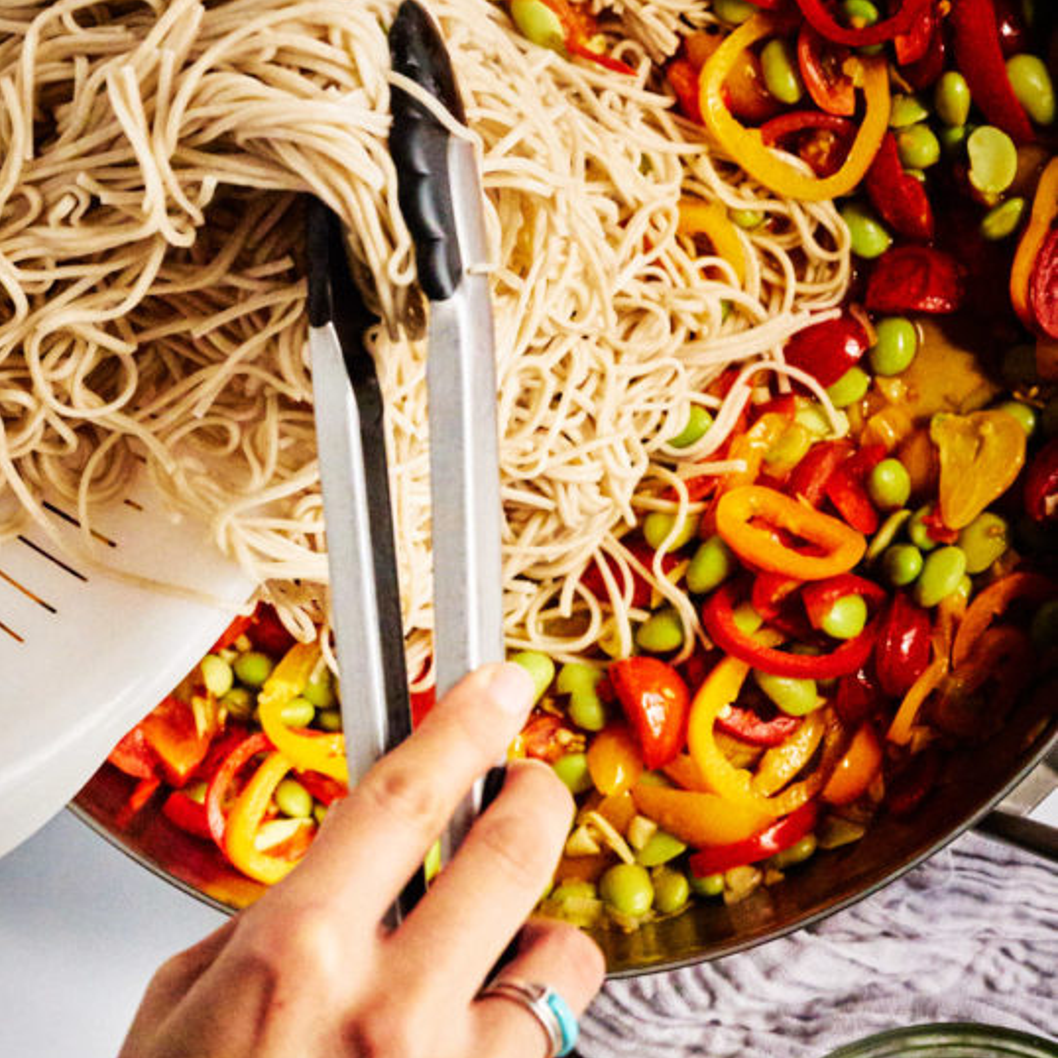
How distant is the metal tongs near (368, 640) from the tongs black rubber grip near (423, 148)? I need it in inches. About 3.7 inches.
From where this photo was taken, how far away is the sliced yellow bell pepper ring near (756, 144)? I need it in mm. About 451 millimetres.
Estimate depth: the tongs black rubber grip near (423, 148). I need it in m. About 0.362 metres.
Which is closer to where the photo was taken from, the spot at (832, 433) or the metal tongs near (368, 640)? The metal tongs near (368, 640).
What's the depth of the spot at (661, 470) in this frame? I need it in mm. About 467 millimetres.
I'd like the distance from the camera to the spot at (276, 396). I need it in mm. About 418 millimetres.
